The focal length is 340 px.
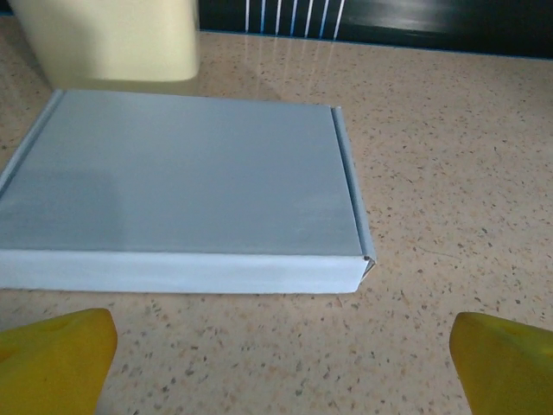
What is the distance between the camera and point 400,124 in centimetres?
30.5

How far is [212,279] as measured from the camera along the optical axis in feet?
0.584

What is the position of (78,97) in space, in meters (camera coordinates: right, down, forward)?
(-0.137, -0.076, 0.231)

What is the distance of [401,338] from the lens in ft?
0.597

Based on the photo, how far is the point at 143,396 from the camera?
0.503 feet

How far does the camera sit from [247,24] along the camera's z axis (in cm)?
41.1

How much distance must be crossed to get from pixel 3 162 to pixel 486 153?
379 mm

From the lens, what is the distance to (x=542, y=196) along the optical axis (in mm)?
264

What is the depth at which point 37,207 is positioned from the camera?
17.3cm

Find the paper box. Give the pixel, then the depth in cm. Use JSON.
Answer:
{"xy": [181, 187], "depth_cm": 19.0}

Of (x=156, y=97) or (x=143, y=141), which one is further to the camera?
(x=156, y=97)

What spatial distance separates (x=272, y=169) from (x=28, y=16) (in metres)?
0.198

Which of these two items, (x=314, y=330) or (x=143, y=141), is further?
(x=143, y=141)

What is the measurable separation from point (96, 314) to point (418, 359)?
16.0 centimetres

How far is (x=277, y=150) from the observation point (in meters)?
0.215

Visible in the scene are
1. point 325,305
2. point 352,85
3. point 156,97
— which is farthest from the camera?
point 352,85

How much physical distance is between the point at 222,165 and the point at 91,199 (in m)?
0.074

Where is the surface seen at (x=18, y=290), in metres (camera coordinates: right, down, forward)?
(-0.138, 0.045, 0.178)
